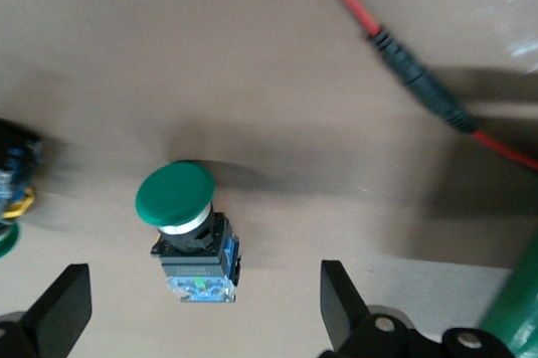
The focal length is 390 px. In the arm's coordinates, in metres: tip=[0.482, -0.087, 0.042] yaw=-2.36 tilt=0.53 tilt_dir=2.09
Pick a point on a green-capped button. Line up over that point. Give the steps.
Green-capped button: at (176, 193)
Spot straight below the gripper: (226, 187)
Offset right in the image ≈ -0.021 m
Offset up in the image ≈ 0.013 m
Image right, in the arm's axes = (cos(yaw), sin(yaw)) = (cos(-2.36), sin(-2.36)) = (-0.710, -0.704)
Image up, in the arm's axes = (-sin(yaw), cos(yaw)) = (0.704, -0.710)
Move = offset right * image right + offset up * image up = -0.021 * (-0.710, -0.704) + 0.013 * (0.704, -0.710) = (0.024, 0.006) m
Goal = tip + move = (0.482, -0.087) + (0.024, 0.006) = (0.506, -0.081) m
Distance to move = sqrt(0.024^2 + 0.006^2) = 0.025 m
Lined up already (within 0.02 m)? 0.025 >= 0.02, so no
